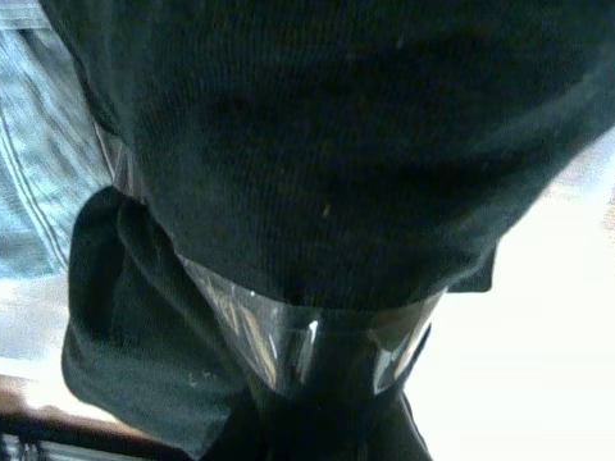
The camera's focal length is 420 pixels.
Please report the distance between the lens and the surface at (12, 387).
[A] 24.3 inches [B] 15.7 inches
B

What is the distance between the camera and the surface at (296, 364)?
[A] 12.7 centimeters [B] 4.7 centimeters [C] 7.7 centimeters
C

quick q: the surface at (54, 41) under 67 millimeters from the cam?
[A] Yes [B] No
B

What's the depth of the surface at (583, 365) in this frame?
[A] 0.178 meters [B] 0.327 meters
B

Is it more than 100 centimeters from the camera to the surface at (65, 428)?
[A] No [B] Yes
A

